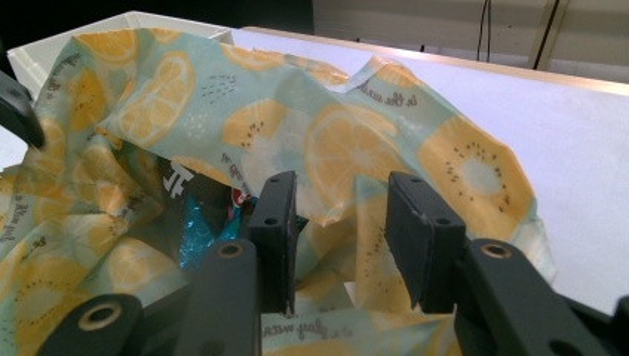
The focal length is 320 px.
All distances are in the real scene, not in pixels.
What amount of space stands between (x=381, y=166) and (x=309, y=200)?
31 mm

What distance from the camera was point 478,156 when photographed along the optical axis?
0.132 meters

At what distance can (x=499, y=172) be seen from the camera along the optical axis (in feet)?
0.419

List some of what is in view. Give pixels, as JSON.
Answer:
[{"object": "packet", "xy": [196, 223]}]

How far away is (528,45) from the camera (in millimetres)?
1230

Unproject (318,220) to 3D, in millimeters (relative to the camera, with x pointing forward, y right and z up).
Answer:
(124, 2, -16)

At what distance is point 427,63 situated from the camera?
414 millimetres

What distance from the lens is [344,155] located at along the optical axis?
4.97 inches

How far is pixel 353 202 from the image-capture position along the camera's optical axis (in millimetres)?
124

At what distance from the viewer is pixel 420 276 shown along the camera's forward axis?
7.8 cm

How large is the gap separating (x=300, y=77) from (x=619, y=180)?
25.4 cm

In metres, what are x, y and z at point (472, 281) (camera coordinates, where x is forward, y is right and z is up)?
(0.066, 0.033, -0.021)

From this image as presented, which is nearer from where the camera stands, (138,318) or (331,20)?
(138,318)

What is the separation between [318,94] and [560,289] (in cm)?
18.2

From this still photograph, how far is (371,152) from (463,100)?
0.269 meters

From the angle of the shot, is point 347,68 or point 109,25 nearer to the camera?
point 347,68

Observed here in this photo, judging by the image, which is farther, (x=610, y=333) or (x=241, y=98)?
(x=241, y=98)

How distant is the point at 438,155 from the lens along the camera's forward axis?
13.3 centimetres
